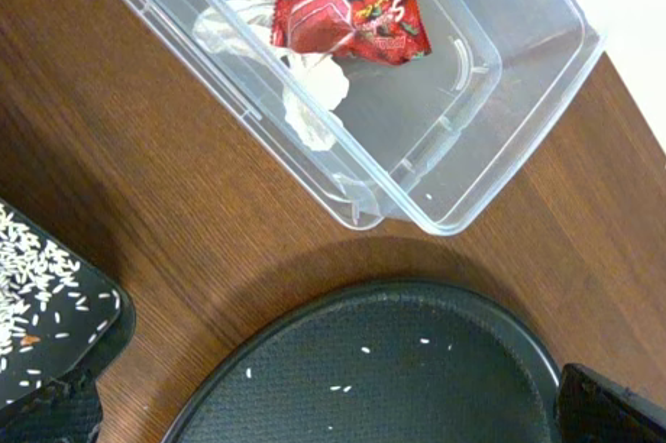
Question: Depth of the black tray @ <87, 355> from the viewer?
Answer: 27.2 cm

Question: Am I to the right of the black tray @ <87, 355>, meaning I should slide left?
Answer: yes

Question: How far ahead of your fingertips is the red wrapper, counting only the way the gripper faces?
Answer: 25.4 cm

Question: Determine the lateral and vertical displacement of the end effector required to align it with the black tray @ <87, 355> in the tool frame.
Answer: 14.2 cm left, 11.6 cm down

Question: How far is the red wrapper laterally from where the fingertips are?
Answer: 0.8 cm right

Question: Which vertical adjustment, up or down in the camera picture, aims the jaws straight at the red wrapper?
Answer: up

